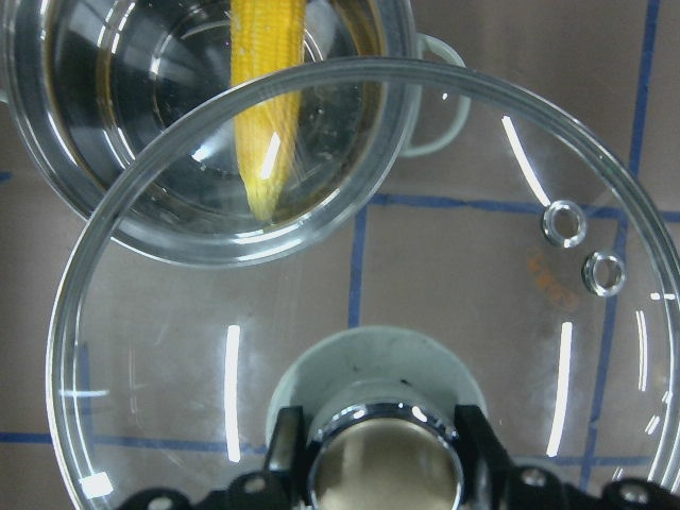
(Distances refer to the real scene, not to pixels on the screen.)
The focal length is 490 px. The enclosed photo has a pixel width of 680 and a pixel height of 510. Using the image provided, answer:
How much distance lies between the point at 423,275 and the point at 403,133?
0.582 feet

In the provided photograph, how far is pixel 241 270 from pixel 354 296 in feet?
0.339

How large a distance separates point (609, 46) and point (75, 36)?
0.411m

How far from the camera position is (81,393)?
19.2cm

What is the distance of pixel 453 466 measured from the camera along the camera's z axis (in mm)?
127

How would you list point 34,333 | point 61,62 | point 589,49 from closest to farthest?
point 61,62 < point 589,49 < point 34,333

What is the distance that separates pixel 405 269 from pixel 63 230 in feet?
0.990

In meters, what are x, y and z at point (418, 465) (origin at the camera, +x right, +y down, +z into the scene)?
(0.019, 0.054, 0.126)

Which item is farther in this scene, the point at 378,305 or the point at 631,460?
the point at 631,460

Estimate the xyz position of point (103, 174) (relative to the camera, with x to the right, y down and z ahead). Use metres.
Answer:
(-0.156, -0.052, 0.322)

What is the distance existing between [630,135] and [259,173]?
0.323 meters

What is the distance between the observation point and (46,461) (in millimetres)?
462

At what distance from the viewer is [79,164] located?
1.012 feet

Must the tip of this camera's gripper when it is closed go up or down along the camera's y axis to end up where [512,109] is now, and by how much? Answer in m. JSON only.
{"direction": "up", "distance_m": 0.111}

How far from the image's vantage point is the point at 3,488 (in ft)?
1.527

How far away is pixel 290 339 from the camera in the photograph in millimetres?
449

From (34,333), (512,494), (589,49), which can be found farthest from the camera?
(34,333)

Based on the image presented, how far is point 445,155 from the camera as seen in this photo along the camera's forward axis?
0.427 meters

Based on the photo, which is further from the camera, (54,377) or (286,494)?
(54,377)

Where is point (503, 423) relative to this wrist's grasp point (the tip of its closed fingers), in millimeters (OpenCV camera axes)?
(140, 101, 306)

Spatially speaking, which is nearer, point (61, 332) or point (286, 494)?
point (286, 494)

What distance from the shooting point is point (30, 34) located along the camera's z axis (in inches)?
11.31

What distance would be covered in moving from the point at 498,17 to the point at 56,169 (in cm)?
35.5

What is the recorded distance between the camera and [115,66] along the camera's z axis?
355mm

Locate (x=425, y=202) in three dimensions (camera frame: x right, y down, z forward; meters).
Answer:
(0.073, -0.046, 0.433)

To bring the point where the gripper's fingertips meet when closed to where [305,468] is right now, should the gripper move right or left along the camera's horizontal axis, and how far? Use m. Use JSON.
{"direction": "left", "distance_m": 0.022}

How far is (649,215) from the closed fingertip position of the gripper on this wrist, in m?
0.127
